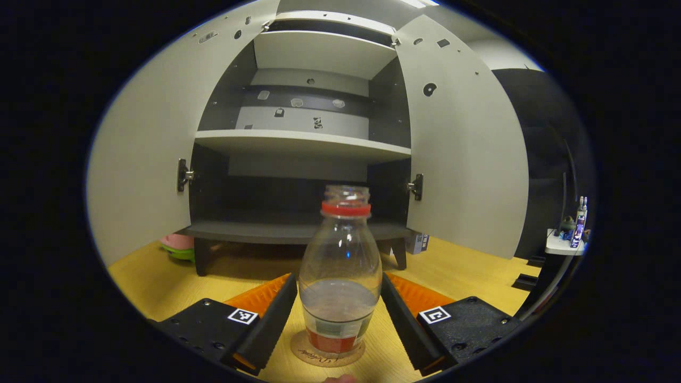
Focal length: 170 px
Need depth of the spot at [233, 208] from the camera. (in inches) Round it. Roughly 20 inches.
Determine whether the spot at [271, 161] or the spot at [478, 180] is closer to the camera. The spot at [478, 180].
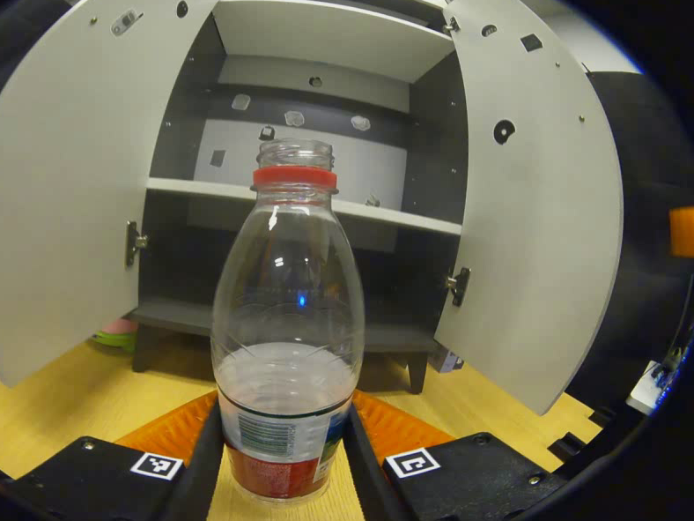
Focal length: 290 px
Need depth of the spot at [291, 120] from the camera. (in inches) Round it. Roughly 23 inches.
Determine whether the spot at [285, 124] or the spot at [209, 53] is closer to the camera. The spot at [209, 53].
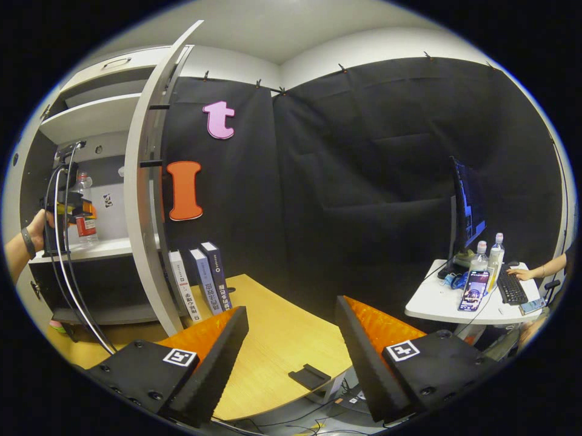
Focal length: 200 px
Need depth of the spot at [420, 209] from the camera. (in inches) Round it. Roughly 28 inches.
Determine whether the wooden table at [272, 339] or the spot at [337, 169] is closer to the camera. The wooden table at [272, 339].
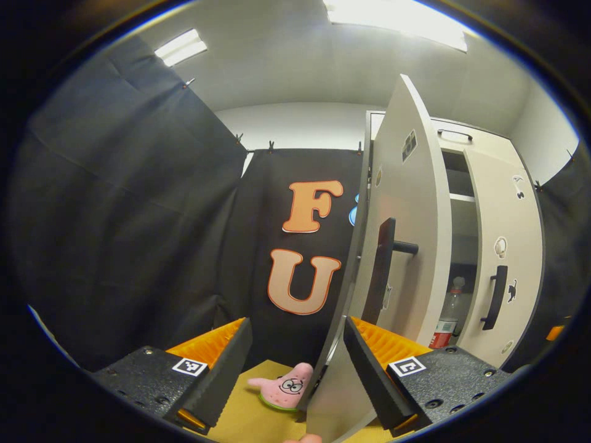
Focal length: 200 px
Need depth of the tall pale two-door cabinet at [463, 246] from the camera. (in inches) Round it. Roughly 20 inches.
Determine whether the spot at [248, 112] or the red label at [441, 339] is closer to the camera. The red label at [441, 339].
